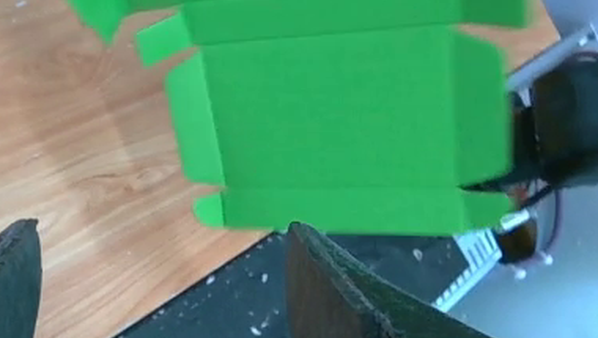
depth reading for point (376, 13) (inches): 11.5
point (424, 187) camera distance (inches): 12.7
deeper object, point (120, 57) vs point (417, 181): point (120, 57)
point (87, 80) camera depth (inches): 16.7
